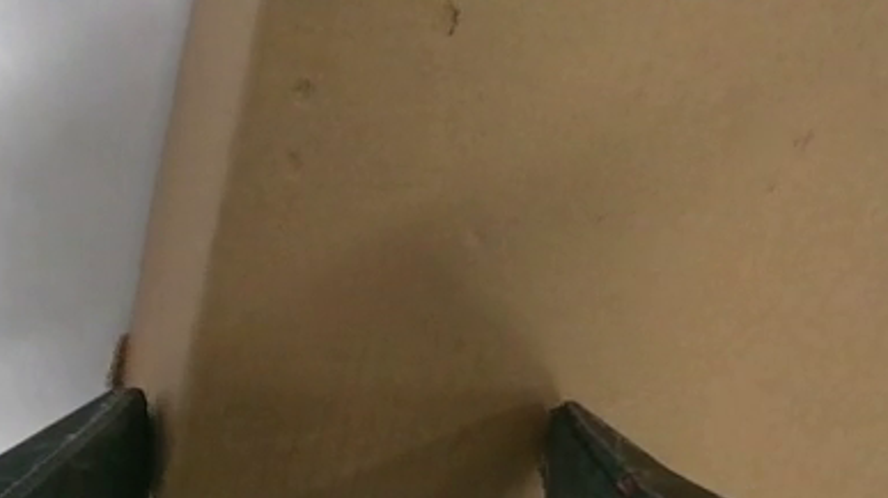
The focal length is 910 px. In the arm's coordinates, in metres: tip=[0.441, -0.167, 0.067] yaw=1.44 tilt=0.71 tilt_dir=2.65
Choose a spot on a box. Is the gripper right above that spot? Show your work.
Box: pixel (632, 125)
Going straight down, the gripper lands at: (343, 419)
Offset right in the image ≈ 0.041 m
Offset up in the image ≈ 0.048 m
Image right, in the arm's axes = (cos(yaw), sin(yaw)) = (cos(1.44), sin(1.44)) = (0.130, 0.991)
Image up, in the arm's axes = (-sin(yaw), cos(yaw)) = (-0.991, 0.130)
Move = offset right × image right + offset up × image up = 0.041 × (0.130, 0.991) + 0.048 × (-0.991, 0.130) = (-0.042, 0.047) m
Goal = tip + move = (0.441, -0.167) + (-0.042, 0.047) = (0.399, -0.120) m
Distance to move = √((-0.042)² + 0.047²) = 0.063 m
Lined up (within 0.02 m)? 0.063 ≥ 0.02, so no
